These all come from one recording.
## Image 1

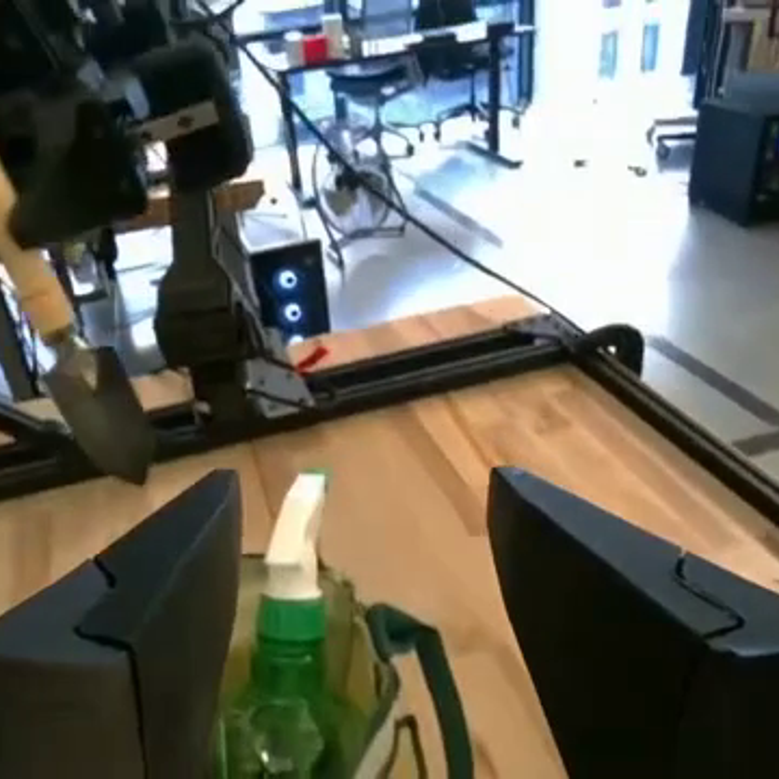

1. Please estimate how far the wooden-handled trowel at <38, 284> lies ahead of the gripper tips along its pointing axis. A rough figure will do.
7 inches
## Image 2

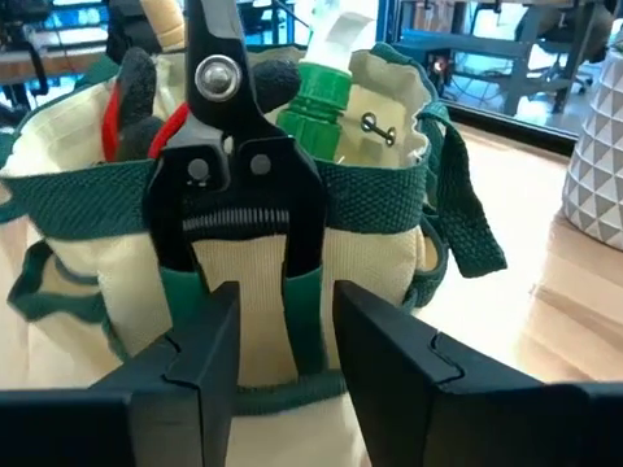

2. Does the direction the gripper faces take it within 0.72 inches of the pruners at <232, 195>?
no
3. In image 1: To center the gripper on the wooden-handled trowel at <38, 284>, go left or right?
left
